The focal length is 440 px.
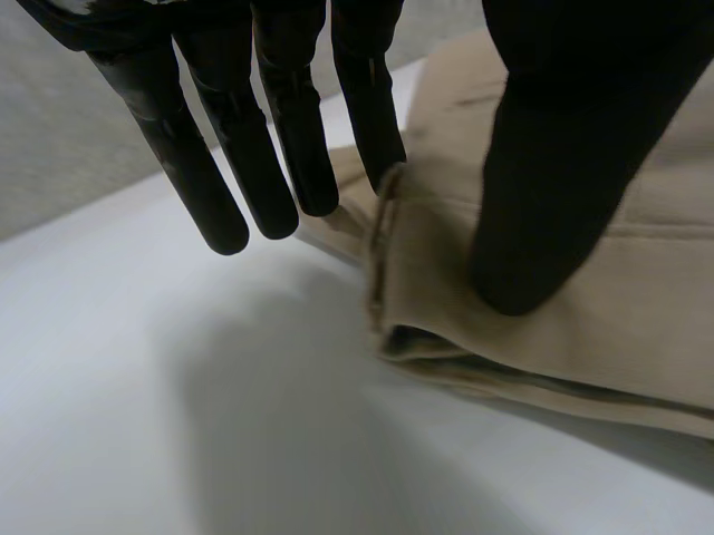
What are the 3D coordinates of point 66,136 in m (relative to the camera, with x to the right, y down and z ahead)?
(-0.326, -0.151, 0.485)

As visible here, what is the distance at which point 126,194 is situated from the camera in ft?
1.640

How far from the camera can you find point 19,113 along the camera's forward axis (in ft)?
1.497

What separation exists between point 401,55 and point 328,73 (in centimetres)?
14.7

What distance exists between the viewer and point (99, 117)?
1.635 ft

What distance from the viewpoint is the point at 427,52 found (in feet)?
2.448

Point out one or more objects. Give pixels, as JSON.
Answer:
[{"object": "shorts", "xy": [635, 279]}]

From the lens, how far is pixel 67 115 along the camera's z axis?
1.576ft

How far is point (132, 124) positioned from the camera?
52.0 centimetres

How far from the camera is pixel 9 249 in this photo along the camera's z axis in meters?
0.445

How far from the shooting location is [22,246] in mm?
440

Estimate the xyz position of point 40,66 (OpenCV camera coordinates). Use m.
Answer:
(-0.334, -0.216, 0.456)

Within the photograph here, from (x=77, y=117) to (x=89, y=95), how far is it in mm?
29
